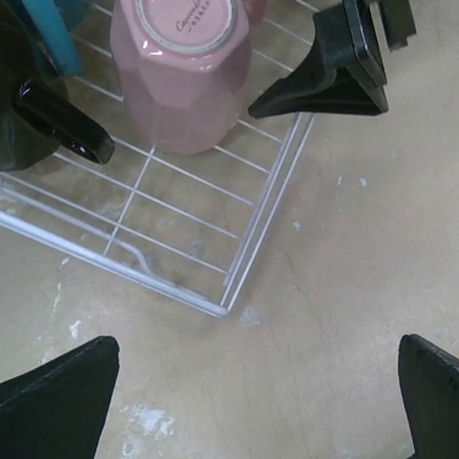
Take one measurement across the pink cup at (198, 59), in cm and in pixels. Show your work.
True size: about 7.4 cm
Opposite edges: (111, 43), (248, 69)
Size in pixels = sqrt((248 - 111)^2 + (69 - 43)^2) = 139 px
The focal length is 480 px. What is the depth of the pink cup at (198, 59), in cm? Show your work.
Distance from the camera = focal length * true size / size in pixels = 480 * 7.4 / 139 = 25.6 cm
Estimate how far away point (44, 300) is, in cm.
35.4
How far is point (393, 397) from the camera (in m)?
0.416
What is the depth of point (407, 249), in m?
0.422
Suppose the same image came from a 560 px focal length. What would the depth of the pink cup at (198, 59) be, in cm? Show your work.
Distance from the camera = focal length * true size / size in pixels = 560 * 7.4 / 139 = 29.8 cm
